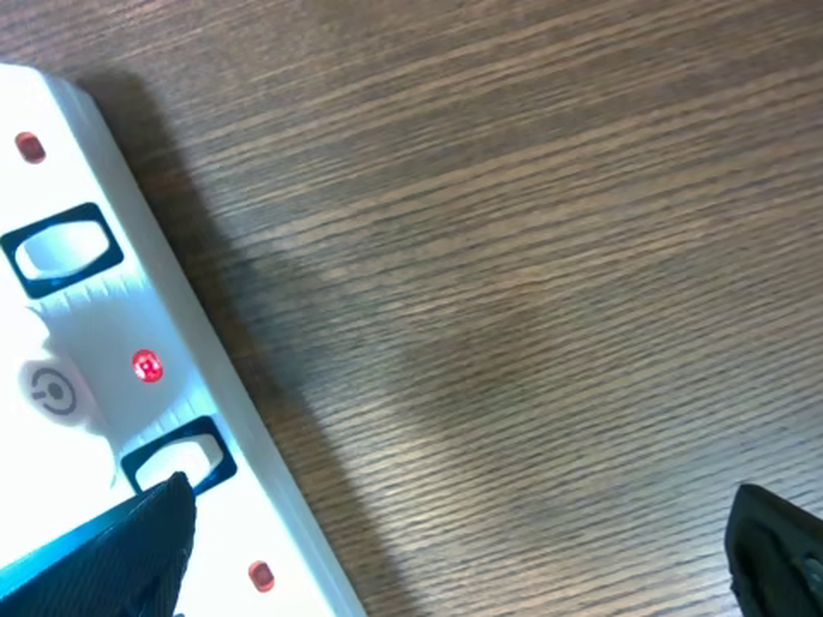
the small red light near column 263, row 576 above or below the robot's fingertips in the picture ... below
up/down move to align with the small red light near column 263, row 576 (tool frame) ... down by 3.8 cm
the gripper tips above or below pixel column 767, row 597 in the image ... above
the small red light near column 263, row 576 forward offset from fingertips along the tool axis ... 1.7 cm
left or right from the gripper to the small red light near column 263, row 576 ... left
